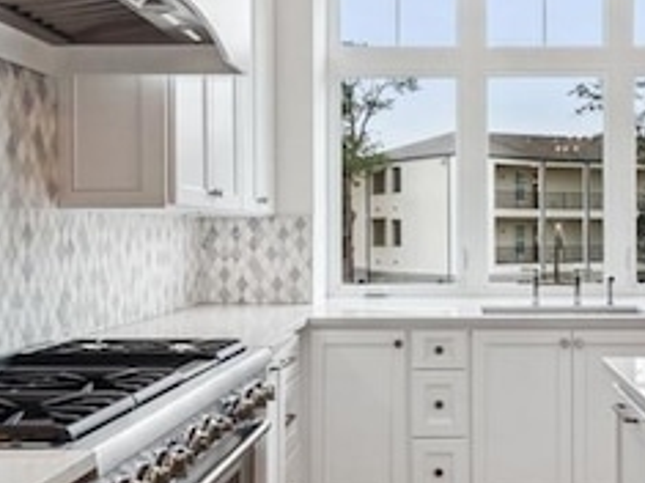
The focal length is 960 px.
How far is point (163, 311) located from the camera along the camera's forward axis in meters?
3.98

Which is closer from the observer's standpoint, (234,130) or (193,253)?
(234,130)

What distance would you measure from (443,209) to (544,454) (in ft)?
4.53

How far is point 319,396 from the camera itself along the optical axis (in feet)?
12.8

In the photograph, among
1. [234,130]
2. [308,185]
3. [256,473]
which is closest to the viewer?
[256,473]

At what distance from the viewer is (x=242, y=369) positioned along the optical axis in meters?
2.65

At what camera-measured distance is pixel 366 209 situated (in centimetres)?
473

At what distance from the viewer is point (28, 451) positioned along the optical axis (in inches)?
62.8

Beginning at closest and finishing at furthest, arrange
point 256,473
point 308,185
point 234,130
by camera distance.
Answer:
1. point 256,473
2. point 234,130
3. point 308,185

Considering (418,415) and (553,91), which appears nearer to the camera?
(418,415)

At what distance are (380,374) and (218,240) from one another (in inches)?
41.0

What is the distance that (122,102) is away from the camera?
296 centimetres

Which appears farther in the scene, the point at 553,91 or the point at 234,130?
the point at 553,91

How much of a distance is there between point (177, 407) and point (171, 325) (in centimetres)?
149

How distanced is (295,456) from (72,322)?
43.9 inches

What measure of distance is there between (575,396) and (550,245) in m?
1.03

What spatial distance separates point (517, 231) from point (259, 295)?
127cm

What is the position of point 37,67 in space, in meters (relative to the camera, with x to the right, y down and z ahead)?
(-0.78, -0.49, 2.84)

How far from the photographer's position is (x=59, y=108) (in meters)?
3.02

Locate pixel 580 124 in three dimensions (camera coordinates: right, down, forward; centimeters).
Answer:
(126, -57, 457)

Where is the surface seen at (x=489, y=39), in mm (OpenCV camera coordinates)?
(819, -980, 4622)

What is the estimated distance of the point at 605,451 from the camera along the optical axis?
3.73 m

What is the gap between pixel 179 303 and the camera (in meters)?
4.21
